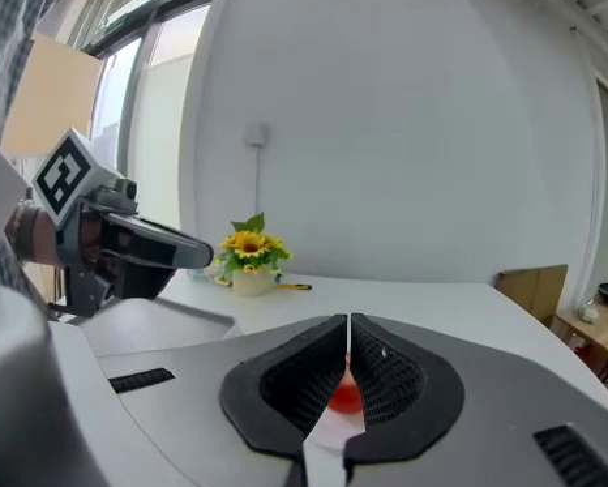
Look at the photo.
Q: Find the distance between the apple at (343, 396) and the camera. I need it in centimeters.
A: 20.6
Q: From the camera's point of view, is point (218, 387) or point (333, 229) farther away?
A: point (333, 229)
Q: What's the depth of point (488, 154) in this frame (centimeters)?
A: 52.2
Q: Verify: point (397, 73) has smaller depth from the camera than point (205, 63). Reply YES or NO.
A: YES
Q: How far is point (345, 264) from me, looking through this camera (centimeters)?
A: 75.5
